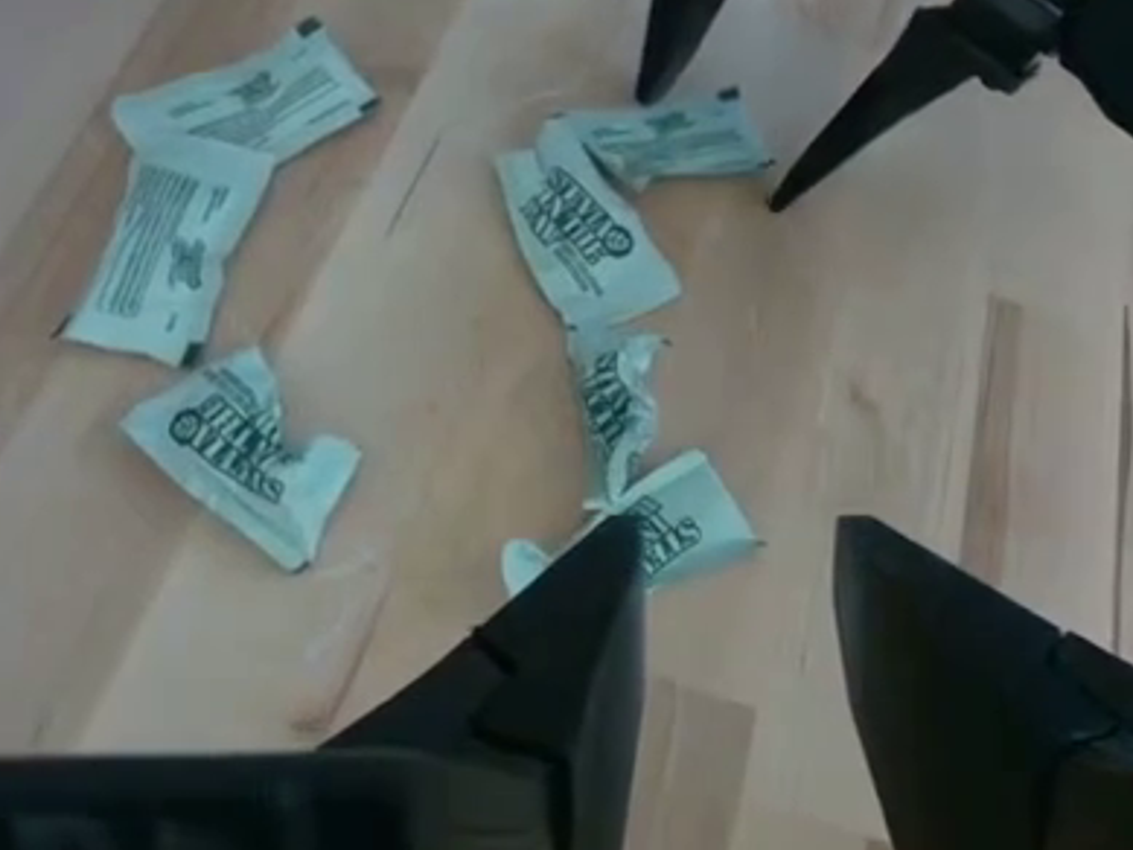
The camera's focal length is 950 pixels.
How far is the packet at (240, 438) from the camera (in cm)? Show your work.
True span ≈ 4.6 cm
Edge pixels: (180, 382), (327, 519)
Apparent span = √((327 - 180)² + (519 - 382)²) = 201 px
Depth = focal length · true span / apparent span = 950 · 4.6 / 201 = 21.7 cm
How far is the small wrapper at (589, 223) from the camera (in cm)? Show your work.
True span ≈ 3.1 cm
Edge pixels: (529, 263), (624, 201)
Apparent span = √((624 - 529)² + (263 - 201)²) = 113 px
Depth = focal length · true span / apparent span = 950 · 3.1 / 113 = 26.1 cm
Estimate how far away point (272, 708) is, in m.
0.195
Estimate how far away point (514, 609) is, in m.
0.080
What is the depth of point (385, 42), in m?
0.274
